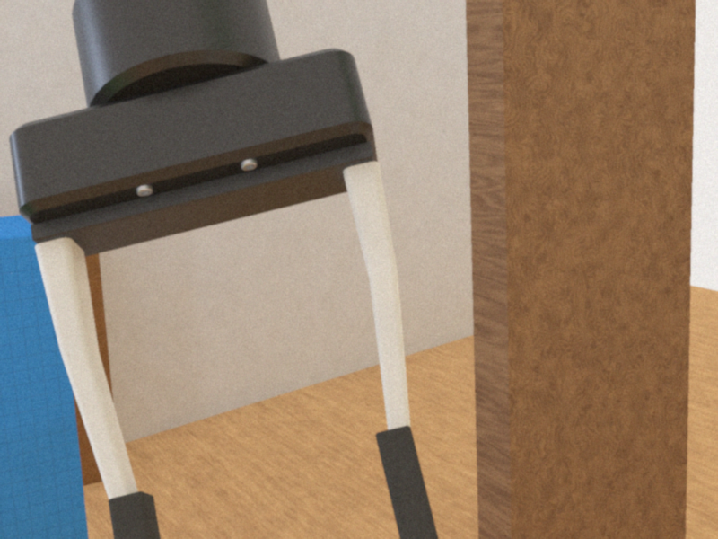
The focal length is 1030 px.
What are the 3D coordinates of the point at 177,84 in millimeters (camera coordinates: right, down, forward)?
(-59, -60, 332)

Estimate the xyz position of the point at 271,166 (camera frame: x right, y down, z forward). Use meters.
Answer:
(-0.028, -0.033, 0.330)

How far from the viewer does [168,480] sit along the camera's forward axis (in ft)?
10.411

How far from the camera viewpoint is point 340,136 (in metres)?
0.323

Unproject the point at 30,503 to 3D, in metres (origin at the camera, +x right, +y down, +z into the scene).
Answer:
(-0.662, 0.472, 2.078)

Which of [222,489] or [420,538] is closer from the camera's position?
[420,538]

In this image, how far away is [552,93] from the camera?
203.1 centimetres

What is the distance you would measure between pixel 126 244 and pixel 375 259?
88 mm

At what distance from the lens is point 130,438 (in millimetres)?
3519

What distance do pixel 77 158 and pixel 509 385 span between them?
182.9 centimetres

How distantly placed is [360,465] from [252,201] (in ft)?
9.666

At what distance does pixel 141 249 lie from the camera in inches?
136.21

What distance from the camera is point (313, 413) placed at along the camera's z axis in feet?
12.179

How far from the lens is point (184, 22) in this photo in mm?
324

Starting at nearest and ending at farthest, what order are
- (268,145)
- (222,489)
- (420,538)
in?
(420,538)
(268,145)
(222,489)

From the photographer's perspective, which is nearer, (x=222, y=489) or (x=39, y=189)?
(x=39, y=189)

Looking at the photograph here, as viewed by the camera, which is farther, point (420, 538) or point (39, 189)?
point (39, 189)

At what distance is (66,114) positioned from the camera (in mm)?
331

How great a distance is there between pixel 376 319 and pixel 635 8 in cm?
195.1

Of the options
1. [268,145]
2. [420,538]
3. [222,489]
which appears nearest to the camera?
[420,538]

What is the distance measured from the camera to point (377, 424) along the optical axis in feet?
11.721

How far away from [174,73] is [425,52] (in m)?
4.021

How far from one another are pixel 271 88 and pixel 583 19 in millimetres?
1832
